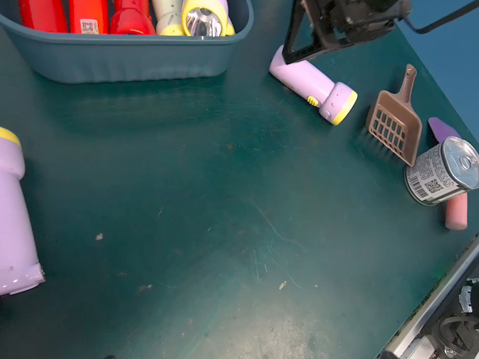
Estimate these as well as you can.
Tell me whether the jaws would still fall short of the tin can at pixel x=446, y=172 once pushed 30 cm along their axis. No.
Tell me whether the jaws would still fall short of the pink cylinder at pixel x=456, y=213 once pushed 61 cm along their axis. No.
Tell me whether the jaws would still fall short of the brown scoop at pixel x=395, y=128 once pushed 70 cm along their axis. No.
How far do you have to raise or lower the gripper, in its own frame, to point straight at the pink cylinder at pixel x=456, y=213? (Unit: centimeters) 9.0 cm down.
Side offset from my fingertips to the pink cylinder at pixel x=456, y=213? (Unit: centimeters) 29.9 cm right.
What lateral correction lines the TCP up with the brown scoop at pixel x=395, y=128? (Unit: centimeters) 22.2 cm right.
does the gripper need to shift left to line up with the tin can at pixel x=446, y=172 No.
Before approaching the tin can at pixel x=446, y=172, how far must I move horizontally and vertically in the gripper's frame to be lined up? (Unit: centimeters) 25.2 cm right and 2.6 cm down.
